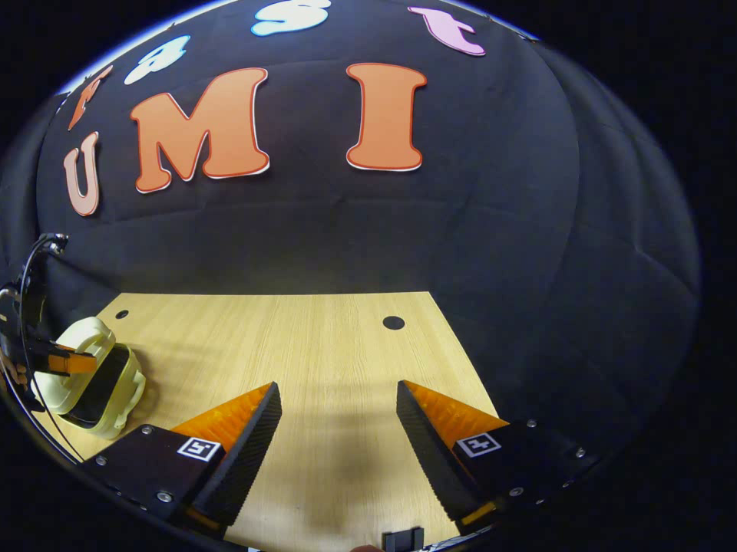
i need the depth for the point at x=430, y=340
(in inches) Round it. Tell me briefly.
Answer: The camera is separated from the point at x=430, y=340 by 21 in.
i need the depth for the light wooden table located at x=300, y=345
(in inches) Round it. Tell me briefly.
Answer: The camera is separated from the light wooden table located at x=300, y=345 by 20 in.
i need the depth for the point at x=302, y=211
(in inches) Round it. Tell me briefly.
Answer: The camera is separated from the point at x=302, y=211 by 19 in.
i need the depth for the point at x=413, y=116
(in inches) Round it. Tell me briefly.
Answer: The camera is separated from the point at x=413, y=116 by 15 in.
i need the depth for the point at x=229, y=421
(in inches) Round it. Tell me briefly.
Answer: The camera is separated from the point at x=229, y=421 by 3 in.
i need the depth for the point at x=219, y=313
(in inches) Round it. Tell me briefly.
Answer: The camera is separated from the point at x=219, y=313 by 22 in.
